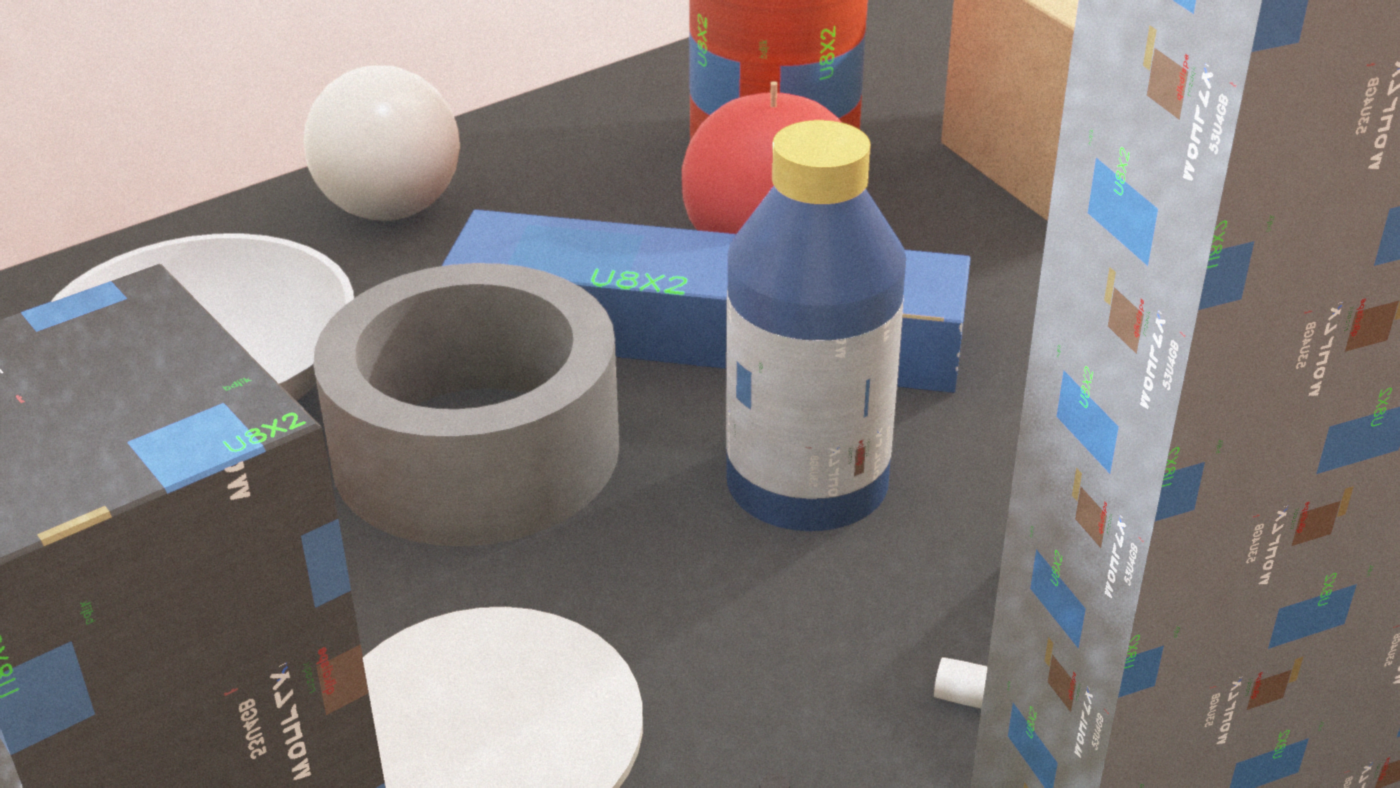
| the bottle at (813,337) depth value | 53.5 centimeters. |
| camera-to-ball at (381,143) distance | 70.6 centimeters. |
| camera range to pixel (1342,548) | 38.6 centimeters. |
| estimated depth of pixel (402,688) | 52.1 centimeters. |
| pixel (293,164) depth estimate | 107.5 centimeters. |
